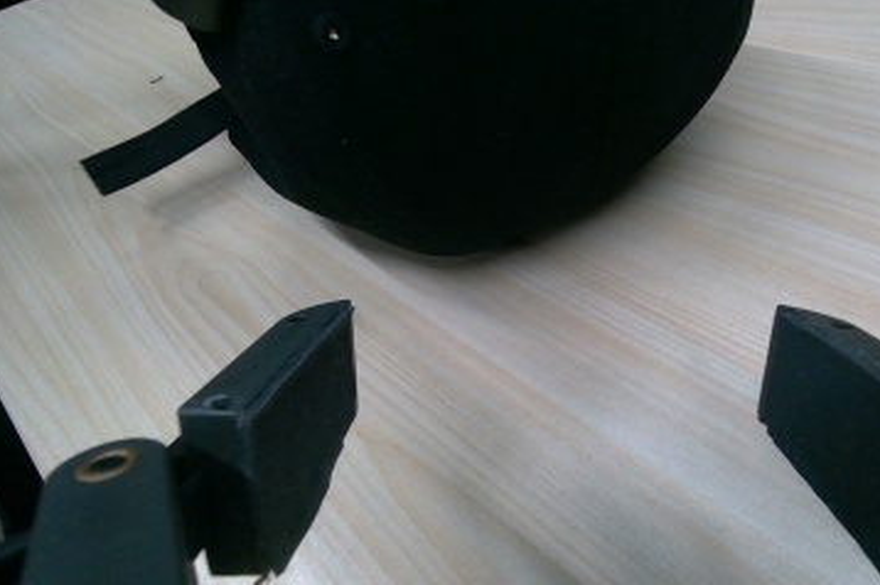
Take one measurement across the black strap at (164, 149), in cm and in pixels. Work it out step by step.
Physical size ≈ 1.6 cm
Opposite edges: (153, 128), (171, 163)
Apparent size = √((171 - 153)² + (163 - 128)²) = 39 px
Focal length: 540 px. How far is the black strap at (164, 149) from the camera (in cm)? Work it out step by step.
Distance from the camera = focal length · physical size / apparent size = 540 · 1.6 / 39 = 22.2 cm
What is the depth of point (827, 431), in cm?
8.0
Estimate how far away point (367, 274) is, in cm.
19.0
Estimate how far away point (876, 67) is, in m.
0.226
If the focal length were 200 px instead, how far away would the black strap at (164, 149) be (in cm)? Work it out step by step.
Distance from the camera = focal length · physical size / apparent size = 200 · 1.6 / 39 = 8.2 cm
